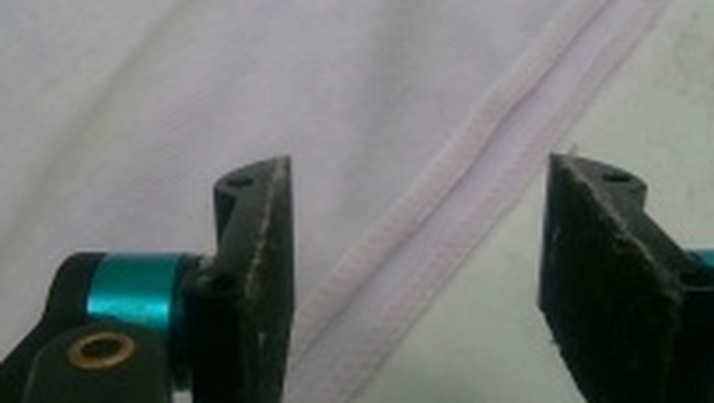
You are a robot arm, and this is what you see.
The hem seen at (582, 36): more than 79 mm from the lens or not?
yes
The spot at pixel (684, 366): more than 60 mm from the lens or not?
yes
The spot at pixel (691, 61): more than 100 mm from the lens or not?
yes
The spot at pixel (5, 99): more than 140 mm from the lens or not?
yes
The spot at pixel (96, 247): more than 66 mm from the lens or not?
yes
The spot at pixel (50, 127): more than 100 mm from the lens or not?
yes
